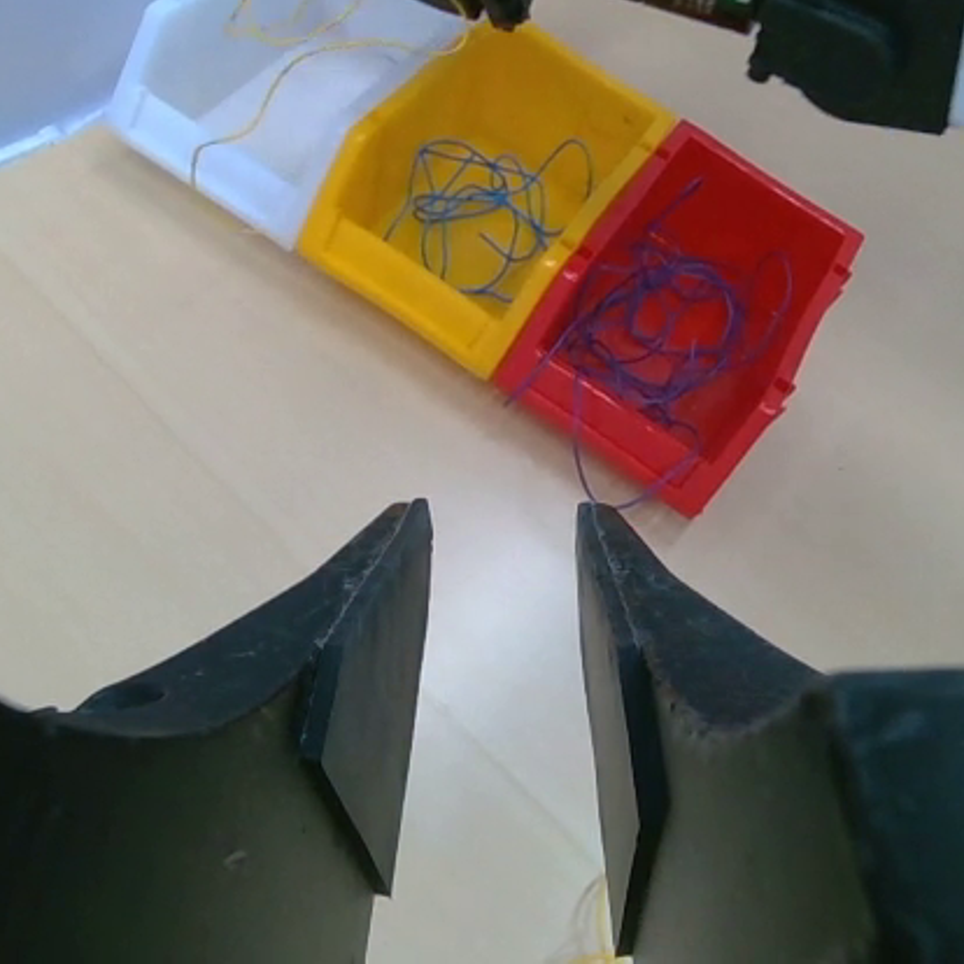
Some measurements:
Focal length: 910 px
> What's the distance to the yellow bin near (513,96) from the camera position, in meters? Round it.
0.52 m
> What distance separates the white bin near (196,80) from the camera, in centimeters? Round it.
49 cm
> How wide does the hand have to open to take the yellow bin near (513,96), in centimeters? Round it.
12 cm
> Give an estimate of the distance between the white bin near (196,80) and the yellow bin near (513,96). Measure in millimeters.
174 mm
